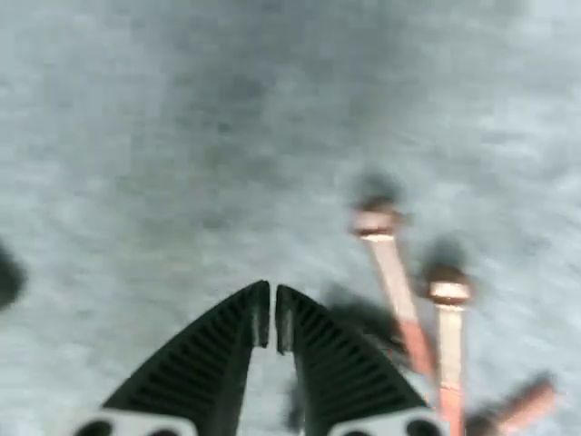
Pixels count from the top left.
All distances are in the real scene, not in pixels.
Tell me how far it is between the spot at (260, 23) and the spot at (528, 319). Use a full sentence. Between the spot at (260, 23) and the spot at (528, 319), the distance is 15.0 centimeters.
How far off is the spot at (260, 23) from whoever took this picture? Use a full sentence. The spot at (260, 23) sits 13.6 centimeters from the camera.
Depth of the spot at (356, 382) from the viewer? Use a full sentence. The spot at (356, 382) has a depth from the camera of 8.8 centimeters.
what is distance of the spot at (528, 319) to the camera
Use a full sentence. Seen from the camera, the spot at (528, 319) lies at a depth of 16.3 centimeters.
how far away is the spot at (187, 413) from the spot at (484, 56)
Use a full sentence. Measured point to point, the spot at (484, 56) and the spot at (187, 413) are 13.8 centimeters apart.
